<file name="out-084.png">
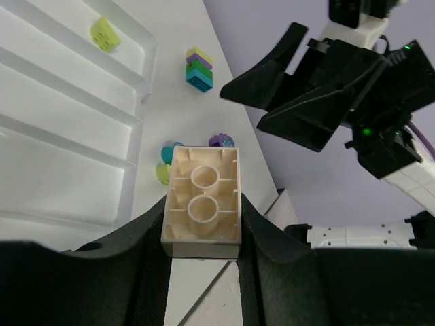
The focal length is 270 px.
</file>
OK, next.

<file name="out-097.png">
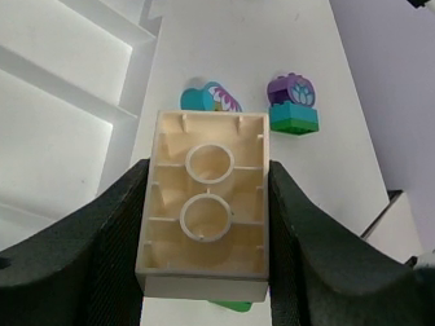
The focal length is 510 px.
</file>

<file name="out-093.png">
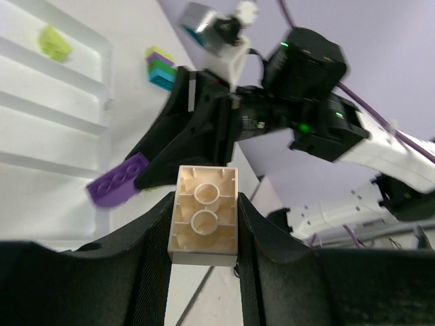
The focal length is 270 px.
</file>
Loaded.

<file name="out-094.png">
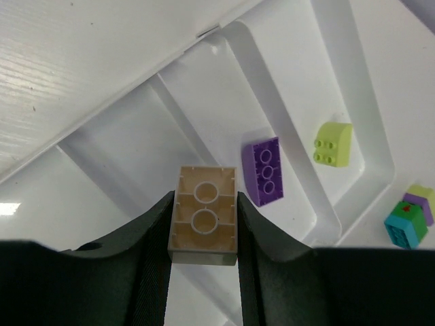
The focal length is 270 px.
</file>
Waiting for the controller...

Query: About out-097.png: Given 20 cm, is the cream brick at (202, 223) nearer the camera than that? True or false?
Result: True.
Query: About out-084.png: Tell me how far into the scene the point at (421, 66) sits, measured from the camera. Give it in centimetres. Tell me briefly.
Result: 27.5 cm or so.
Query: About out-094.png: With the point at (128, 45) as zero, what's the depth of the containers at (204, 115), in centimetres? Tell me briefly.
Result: The containers at (204, 115) is farther by 3.7 cm.
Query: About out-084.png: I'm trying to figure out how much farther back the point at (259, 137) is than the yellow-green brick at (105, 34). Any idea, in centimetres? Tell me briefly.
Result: The point at (259, 137) is 44.8 cm farther back.
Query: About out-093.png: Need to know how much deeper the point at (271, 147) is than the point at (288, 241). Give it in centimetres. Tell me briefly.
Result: Something like 77.9 cm.
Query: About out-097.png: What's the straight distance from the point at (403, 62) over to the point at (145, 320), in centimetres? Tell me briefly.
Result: Looks like 58.5 cm.
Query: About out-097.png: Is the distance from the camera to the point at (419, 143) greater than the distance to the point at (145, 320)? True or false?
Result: True.
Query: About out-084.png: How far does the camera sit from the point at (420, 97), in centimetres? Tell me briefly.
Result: The depth is 28.9 cm.
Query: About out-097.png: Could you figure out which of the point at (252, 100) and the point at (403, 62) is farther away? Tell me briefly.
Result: The point at (403, 62), I'd say.
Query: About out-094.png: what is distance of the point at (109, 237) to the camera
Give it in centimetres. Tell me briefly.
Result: The depth is 8.4 cm.
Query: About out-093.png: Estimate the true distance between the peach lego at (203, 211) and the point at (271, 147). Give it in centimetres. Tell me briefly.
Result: About 76.4 cm, straight-line.
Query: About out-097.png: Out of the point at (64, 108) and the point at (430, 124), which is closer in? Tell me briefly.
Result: The point at (64, 108) is the nearer one.
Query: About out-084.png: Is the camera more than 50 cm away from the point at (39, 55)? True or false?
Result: False.
